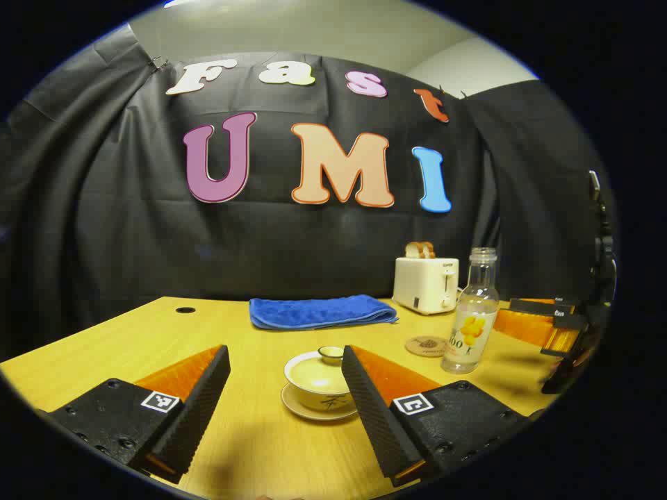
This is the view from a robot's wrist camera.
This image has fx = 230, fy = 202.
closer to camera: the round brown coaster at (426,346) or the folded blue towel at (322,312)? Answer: The round brown coaster.
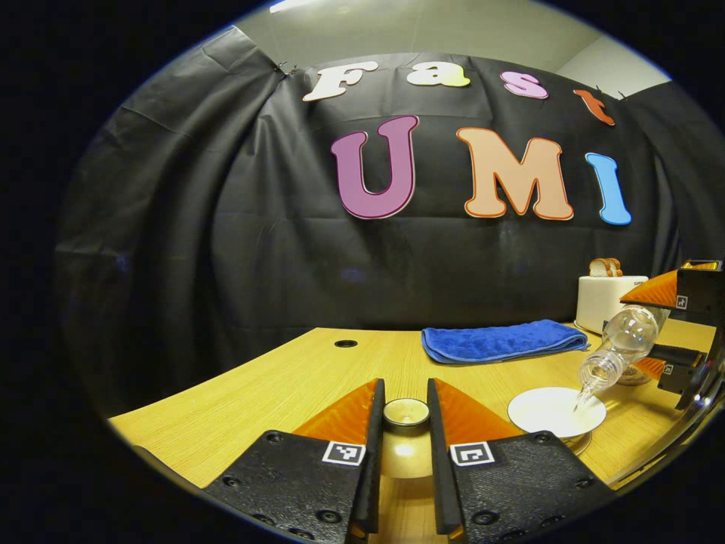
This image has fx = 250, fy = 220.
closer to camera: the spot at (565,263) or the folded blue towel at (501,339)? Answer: The folded blue towel at (501,339).
